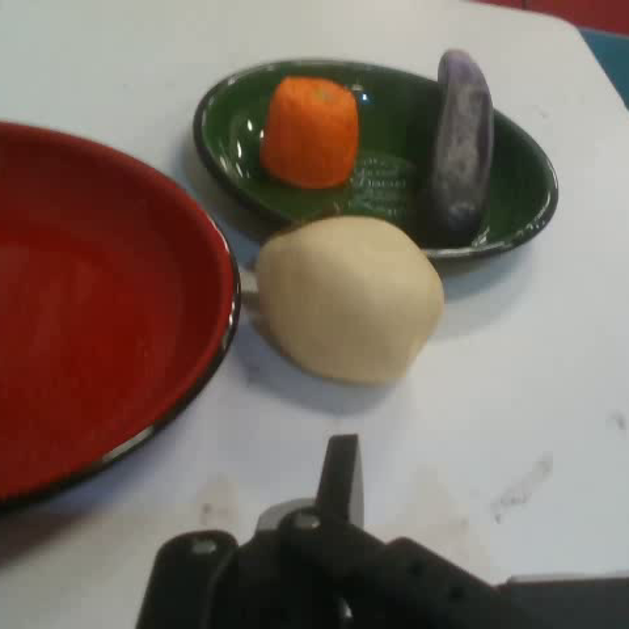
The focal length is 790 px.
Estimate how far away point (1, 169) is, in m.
0.400
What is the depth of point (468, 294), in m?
0.452
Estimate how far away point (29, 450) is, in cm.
30.8
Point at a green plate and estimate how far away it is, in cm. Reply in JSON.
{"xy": [399, 101], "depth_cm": 56.7}
